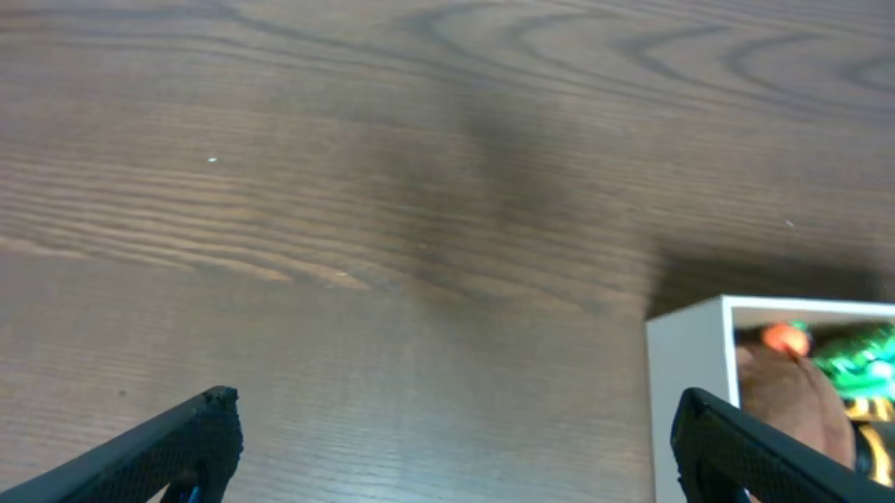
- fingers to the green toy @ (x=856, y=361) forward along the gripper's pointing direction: 0.136 m
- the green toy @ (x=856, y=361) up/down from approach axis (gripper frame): 0.098 m down
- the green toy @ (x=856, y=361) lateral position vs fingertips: 0.235 m right
